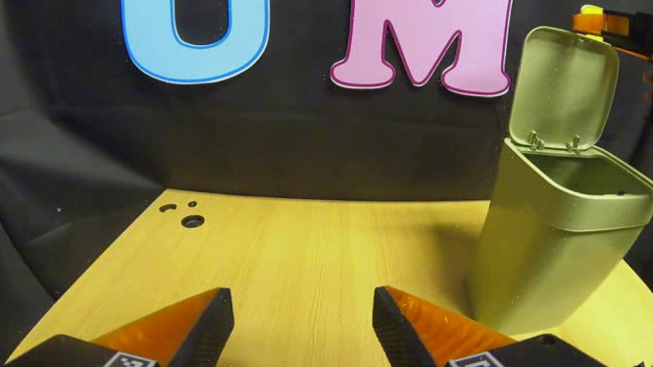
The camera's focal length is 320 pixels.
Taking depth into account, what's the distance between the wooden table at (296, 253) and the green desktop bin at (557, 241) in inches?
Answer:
17.4
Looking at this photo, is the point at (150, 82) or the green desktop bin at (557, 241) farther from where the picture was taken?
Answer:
point at (150, 82)
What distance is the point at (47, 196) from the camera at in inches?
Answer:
22.7
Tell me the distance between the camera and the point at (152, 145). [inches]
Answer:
23.3
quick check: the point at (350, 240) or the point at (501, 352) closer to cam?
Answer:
point at (501, 352)
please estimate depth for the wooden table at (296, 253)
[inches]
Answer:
22.9
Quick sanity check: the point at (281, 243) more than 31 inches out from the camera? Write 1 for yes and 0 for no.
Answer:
0
